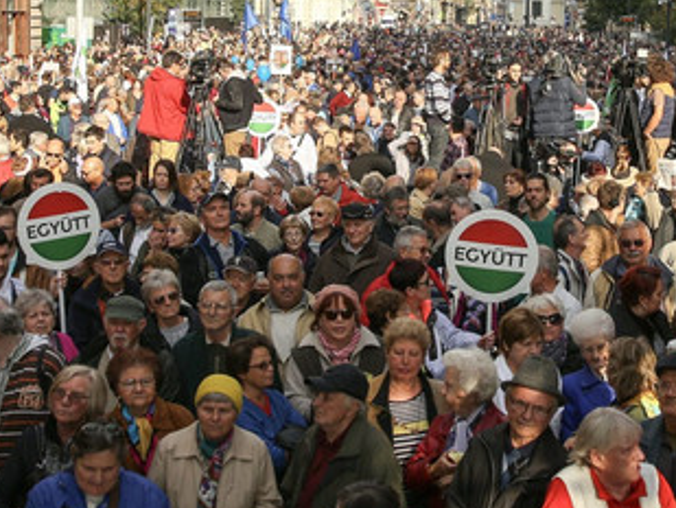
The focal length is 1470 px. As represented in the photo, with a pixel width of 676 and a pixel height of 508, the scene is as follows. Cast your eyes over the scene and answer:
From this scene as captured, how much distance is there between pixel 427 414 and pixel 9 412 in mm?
1933

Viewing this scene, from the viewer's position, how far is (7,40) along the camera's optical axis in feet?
152

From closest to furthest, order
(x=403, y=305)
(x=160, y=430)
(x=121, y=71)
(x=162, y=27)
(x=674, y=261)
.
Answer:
(x=160, y=430), (x=403, y=305), (x=674, y=261), (x=121, y=71), (x=162, y=27)

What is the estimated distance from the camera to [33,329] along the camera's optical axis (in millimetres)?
7245

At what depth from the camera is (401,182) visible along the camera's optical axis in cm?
1255

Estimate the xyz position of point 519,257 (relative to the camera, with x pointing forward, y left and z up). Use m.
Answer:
(8.30, -1.03, -0.02)

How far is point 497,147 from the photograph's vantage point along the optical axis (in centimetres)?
1727

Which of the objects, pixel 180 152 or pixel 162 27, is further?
pixel 162 27

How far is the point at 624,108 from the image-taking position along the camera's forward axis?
16065 millimetres

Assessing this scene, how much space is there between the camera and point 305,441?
6.01 meters

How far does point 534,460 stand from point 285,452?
4.41 feet

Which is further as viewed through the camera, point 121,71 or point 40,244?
point 121,71

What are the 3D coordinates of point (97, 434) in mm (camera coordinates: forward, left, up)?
(5431, 892, -669)

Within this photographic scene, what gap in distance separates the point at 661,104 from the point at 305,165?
3917 millimetres

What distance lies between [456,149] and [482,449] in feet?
37.9

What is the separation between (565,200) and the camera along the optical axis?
13.9 meters

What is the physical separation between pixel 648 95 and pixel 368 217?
7.18 meters

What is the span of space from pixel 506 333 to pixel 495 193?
6076mm

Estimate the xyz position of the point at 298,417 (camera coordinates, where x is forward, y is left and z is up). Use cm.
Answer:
(681, 18, -76)

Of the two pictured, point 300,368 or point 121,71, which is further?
point 121,71

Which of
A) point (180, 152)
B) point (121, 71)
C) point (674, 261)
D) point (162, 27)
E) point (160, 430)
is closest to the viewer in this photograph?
point (160, 430)

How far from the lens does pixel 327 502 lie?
19.1 ft

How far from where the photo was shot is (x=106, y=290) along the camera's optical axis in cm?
873
